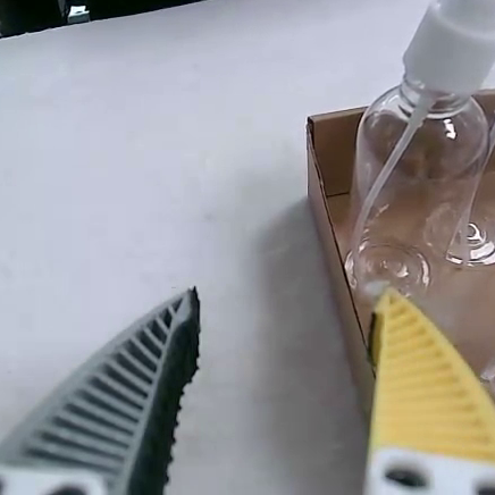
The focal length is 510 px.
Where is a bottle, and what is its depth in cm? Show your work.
Location: (422, 134)
Endpoints: (372, 104), (487, 137)
Apparent span = √((487 - 372)² + (137 - 104)²) = 120 px
Actual span ≈ 4.1 cm
Distance = focal length · actual span / apparent span = 510 · 4.1 / 120 = 17.4 cm
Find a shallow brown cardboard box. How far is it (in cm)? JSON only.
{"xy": [332, 132], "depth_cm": 23.8}
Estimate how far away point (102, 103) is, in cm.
34.0
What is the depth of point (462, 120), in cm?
16.8
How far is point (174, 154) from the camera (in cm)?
30.1
